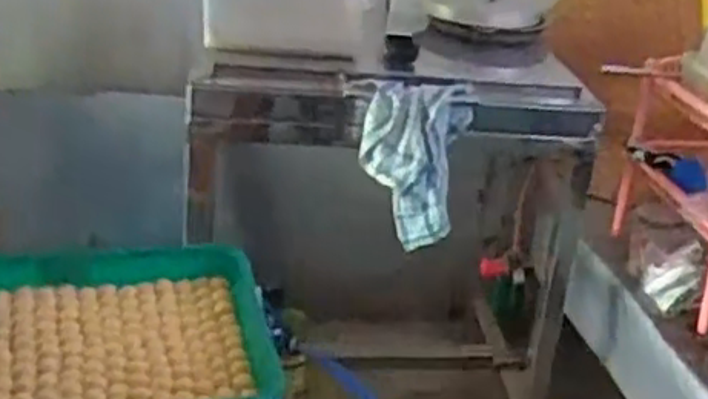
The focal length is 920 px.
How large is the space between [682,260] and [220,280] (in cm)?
88.2

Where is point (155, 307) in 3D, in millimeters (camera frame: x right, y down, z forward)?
(-193, 105, 921)

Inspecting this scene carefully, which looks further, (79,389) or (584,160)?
(584,160)

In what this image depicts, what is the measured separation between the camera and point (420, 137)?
1.417 metres

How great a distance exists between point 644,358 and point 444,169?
0.482 m

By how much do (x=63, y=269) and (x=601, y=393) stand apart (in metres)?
1.296

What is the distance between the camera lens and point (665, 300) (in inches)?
62.54

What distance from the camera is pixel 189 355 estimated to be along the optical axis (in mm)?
854

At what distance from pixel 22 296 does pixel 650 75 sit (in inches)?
43.54

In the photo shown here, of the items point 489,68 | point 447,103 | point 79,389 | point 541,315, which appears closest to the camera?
point 79,389

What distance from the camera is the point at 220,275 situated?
0.954 meters

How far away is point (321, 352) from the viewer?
1.853 meters

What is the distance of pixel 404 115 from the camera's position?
1.380 meters

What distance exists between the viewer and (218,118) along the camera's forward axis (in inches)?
59.90

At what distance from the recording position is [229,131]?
1.524 metres

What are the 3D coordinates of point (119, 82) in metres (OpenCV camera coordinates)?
(-0.691, -0.348, 2.751)

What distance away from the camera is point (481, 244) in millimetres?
2210

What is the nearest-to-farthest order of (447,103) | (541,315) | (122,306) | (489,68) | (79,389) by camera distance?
(79,389), (122,306), (447,103), (489,68), (541,315)

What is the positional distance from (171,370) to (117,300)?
0.464ft

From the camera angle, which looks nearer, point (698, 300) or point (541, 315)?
point (698, 300)

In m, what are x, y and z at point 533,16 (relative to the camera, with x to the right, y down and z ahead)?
(0.358, -0.366, 1.803)

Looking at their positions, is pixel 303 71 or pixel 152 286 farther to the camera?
pixel 303 71

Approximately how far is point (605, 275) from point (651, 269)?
0.120 m
